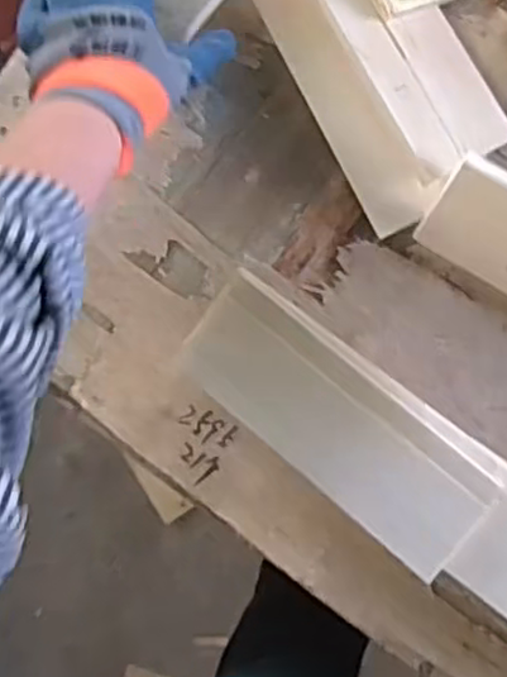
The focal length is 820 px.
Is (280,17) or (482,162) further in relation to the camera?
(280,17)

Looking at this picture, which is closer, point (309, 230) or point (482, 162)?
point (482, 162)

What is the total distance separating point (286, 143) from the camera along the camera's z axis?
21.54 inches

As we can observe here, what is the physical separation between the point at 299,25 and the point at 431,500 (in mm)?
311

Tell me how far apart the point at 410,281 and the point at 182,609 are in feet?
3.004

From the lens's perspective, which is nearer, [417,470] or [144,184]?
[417,470]

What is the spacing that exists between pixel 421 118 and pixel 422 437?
0.638 ft

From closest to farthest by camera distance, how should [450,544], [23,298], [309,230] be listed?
[23,298] → [450,544] → [309,230]

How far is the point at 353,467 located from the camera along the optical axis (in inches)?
20.05

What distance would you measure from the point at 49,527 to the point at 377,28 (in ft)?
3.491

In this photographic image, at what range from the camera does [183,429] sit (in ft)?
1.909

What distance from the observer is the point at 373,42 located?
50.1 cm

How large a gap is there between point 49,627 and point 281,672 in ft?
2.307

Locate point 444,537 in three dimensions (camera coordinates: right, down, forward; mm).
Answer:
(110, 111, 501)

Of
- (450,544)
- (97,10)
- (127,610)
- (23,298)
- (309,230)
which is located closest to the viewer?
(23,298)

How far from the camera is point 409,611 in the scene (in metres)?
0.572

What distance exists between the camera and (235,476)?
578mm

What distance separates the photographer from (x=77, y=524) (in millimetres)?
1373

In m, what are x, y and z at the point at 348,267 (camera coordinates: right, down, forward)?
(0.064, -0.049, 0.553)

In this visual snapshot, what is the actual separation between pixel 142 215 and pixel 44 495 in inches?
34.69

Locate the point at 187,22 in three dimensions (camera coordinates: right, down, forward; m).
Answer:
(-0.043, -0.207, 0.515)

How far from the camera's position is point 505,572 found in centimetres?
51.3

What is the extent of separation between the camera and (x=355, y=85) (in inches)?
20.63
